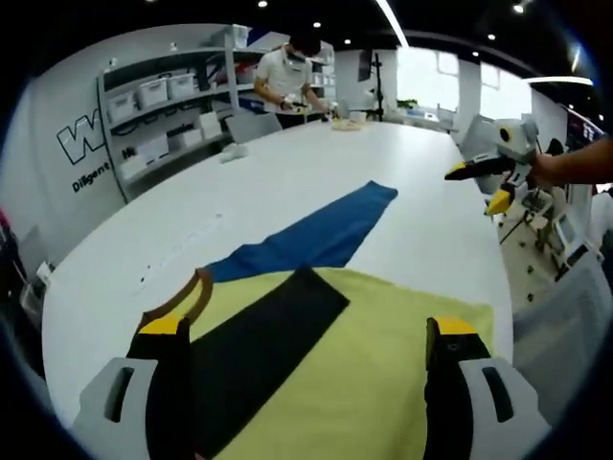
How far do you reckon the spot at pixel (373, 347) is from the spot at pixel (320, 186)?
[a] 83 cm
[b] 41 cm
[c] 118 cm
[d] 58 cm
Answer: [b] 41 cm
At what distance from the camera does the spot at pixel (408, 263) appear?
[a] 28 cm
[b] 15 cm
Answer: [a] 28 cm
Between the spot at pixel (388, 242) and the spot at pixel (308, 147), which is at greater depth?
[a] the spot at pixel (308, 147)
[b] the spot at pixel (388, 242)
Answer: [a] the spot at pixel (308, 147)
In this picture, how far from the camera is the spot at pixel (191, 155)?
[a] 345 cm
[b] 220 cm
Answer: [b] 220 cm
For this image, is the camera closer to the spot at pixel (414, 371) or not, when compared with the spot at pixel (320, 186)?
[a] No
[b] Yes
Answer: [b] Yes
